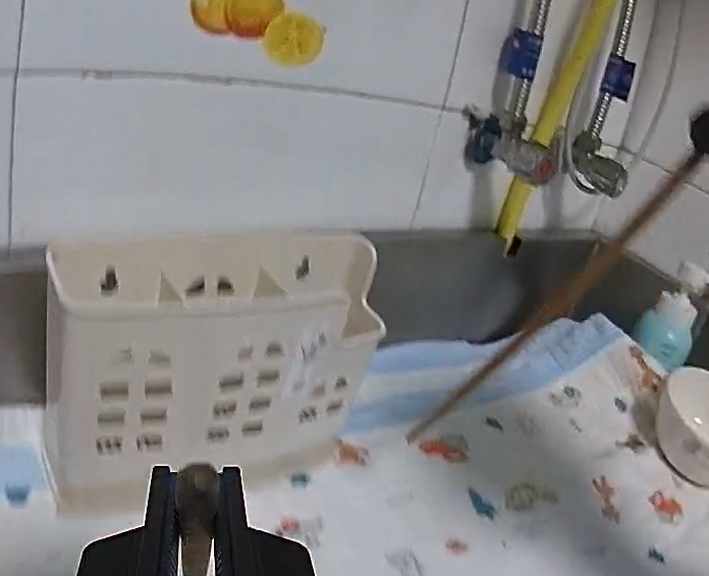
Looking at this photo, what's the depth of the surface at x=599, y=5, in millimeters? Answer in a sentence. The distance from the camera to the surface at x=599, y=5 is 487mm.
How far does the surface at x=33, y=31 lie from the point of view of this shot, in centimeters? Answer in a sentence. From the viewpoint of this photo, the surface at x=33, y=31 is 28.9cm away.
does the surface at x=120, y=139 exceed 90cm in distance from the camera No
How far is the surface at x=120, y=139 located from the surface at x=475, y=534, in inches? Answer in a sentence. The surface at x=120, y=139 and the surface at x=475, y=534 are 13.4in apart.
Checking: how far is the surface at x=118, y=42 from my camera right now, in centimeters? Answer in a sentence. The surface at x=118, y=42 lies at roughly 32.3cm from the camera.
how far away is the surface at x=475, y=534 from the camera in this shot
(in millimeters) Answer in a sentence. The distance between the lens and the surface at x=475, y=534 is 396mm.
